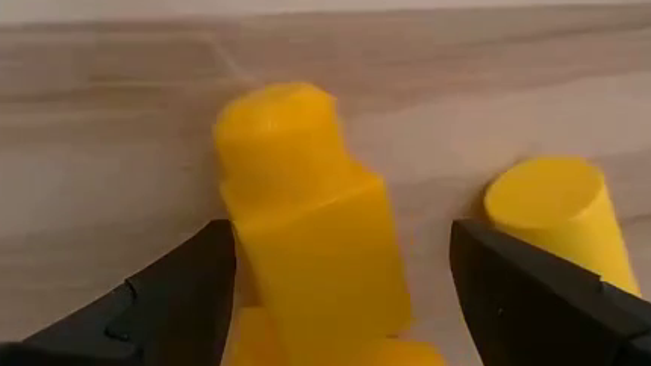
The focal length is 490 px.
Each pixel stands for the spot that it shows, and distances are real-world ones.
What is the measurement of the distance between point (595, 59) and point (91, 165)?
0.459 ft

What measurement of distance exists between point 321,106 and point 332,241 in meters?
0.027

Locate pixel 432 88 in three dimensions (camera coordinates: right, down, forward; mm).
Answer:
(28, -25, 129)

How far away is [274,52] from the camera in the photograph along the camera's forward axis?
0.367 feet

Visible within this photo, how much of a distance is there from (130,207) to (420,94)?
0.078 metres

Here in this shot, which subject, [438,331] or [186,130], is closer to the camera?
[186,130]

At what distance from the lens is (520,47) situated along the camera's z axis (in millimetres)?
134

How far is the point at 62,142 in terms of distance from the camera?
103mm

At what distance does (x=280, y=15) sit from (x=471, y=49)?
0.172 ft

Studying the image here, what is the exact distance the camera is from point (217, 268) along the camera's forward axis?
9.1cm

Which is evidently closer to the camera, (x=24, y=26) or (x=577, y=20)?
(x=24, y=26)

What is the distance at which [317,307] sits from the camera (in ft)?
0.340

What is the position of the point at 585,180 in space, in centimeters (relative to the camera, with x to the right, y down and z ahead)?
(6.8, -0.1, 13.4)

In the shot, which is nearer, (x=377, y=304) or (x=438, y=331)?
(x=377, y=304)

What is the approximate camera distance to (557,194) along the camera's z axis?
134 mm

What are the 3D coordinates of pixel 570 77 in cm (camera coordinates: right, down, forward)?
(7.0, -3.0, 14.4)

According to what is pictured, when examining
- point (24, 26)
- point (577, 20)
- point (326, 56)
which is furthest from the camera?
point (577, 20)

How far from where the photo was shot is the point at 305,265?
0.100 metres

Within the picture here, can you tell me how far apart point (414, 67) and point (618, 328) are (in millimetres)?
79

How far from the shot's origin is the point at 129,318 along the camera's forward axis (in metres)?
0.061

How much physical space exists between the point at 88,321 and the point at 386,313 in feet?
0.219

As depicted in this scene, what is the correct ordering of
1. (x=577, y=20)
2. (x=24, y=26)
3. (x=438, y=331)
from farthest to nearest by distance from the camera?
1. (x=438, y=331)
2. (x=577, y=20)
3. (x=24, y=26)

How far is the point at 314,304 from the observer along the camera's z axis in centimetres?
10.3
